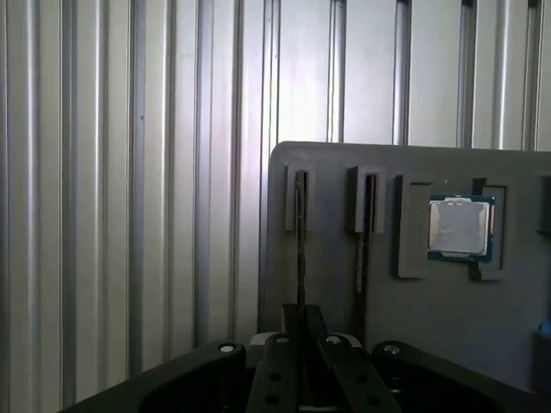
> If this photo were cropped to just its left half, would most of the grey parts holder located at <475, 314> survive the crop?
no
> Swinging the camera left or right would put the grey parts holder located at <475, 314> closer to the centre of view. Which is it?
right
